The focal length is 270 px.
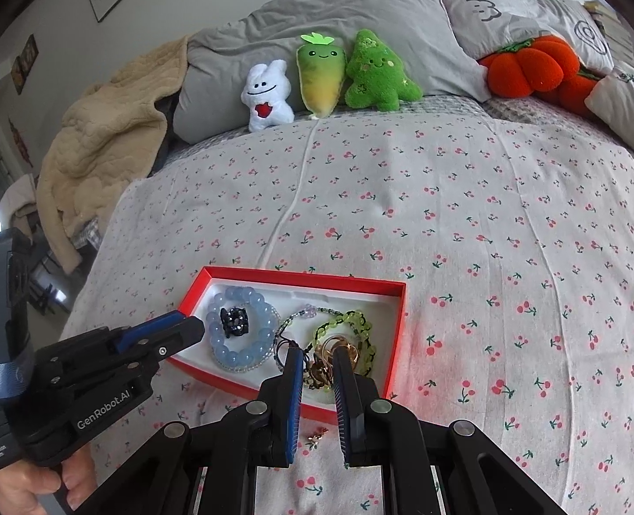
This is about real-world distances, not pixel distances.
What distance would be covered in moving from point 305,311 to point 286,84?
56.3 cm

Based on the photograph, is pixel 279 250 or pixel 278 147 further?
pixel 278 147

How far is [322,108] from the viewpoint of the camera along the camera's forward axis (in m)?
0.53

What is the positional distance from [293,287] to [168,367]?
156mm

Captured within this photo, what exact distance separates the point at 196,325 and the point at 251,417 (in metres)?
0.12

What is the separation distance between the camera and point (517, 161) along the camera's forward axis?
278 mm

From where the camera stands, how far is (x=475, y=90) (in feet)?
1.69

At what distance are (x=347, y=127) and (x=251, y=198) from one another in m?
0.19

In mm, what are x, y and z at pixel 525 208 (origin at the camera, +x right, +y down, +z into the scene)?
(246, -66, 248)

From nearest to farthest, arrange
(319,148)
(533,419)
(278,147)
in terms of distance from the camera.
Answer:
(533,419)
(319,148)
(278,147)

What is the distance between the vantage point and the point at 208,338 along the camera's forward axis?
20.1 cm

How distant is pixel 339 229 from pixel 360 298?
0.11 m

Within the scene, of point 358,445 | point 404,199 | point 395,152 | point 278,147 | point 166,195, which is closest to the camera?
point 358,445

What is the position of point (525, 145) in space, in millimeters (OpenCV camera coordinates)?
(314, -183, 296)

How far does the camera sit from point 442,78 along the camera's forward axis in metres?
0.50

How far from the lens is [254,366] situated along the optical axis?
175 millimetres

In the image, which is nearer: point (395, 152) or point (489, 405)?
point (489, 405)

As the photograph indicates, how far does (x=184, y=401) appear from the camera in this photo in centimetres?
19.8

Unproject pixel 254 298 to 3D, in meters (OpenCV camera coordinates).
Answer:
(-0.049, 0.031, 0.206)

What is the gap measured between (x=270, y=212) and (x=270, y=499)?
12.50 inches

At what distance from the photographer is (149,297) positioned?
30.9 cm

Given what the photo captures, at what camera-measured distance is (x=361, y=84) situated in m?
0.48

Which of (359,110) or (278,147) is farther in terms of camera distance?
(359,110)
